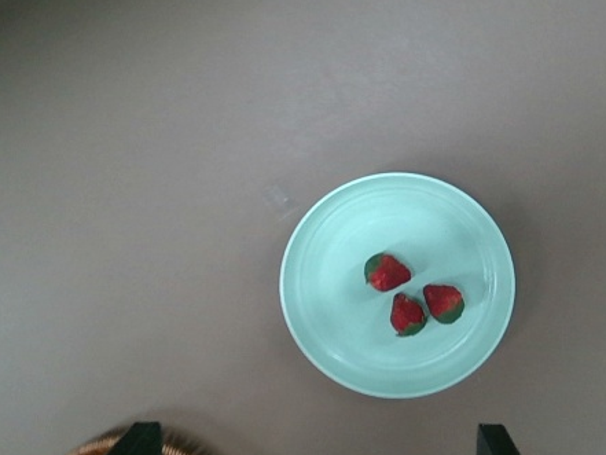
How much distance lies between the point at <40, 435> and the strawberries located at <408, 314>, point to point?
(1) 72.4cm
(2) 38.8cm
2
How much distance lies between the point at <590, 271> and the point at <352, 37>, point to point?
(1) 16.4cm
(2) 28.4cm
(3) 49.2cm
2
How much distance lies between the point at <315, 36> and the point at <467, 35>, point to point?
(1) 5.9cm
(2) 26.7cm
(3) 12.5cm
3
